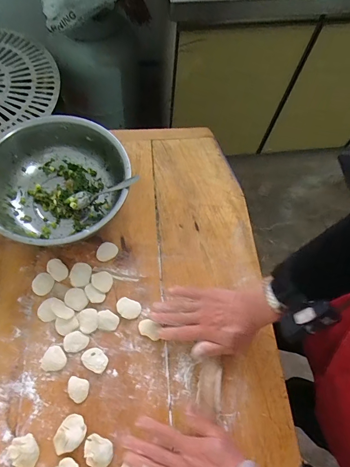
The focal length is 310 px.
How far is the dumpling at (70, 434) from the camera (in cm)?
44.0
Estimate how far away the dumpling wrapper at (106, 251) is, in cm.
55.7
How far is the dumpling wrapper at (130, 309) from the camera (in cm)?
51.8
